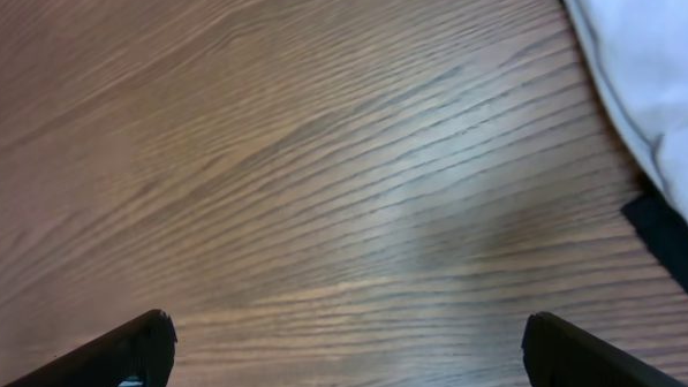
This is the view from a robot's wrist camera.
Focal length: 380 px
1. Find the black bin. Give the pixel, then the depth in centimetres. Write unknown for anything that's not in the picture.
unknown
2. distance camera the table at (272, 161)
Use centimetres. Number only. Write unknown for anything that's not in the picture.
28.6
